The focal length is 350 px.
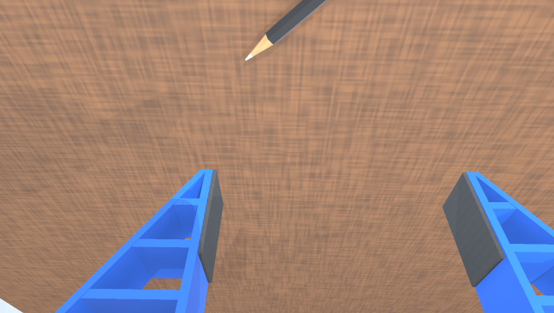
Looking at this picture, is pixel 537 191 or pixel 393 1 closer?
pixel 393 1

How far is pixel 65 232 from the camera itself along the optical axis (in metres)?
0.401

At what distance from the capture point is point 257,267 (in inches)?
18.06

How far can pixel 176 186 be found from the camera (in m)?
0.331

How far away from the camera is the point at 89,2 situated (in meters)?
0.202

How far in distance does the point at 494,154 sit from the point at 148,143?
28.5 centimetres

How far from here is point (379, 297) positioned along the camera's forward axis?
0.524 metres

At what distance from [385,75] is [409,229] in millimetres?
209

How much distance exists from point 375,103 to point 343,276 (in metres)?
0.298

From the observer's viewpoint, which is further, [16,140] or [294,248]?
[294,248]

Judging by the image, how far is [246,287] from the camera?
0.510m

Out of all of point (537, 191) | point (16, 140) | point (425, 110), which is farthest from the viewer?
point (537, 191)

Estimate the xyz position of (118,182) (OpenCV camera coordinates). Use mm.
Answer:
(-149, 25, 329)

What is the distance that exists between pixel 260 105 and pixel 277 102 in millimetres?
13

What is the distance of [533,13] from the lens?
0.657 ft

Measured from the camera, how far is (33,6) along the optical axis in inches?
8.03

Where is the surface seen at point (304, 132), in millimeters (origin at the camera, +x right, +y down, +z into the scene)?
(22, -19, 274)
